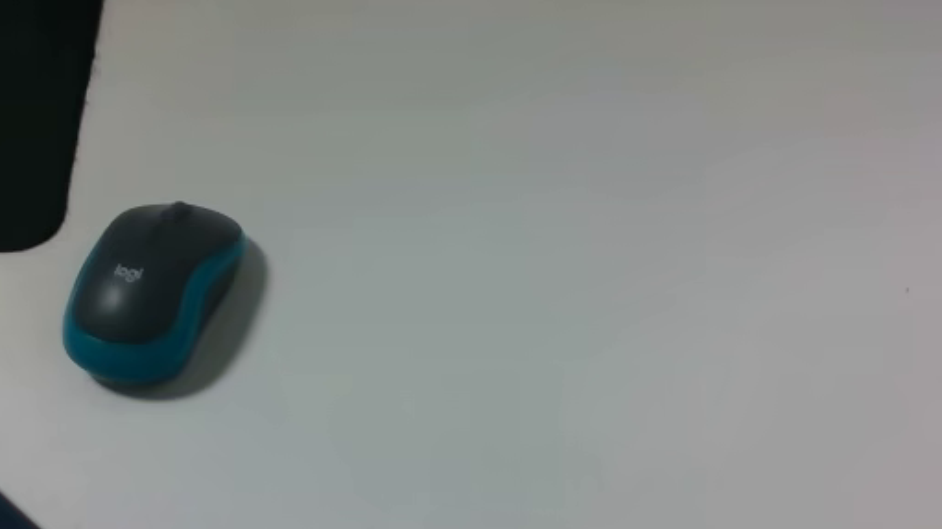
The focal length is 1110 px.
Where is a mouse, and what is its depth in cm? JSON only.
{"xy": [157, 271], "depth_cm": 43.4}
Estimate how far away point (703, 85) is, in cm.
52.8
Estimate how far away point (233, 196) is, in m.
0.50
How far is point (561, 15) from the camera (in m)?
0.56
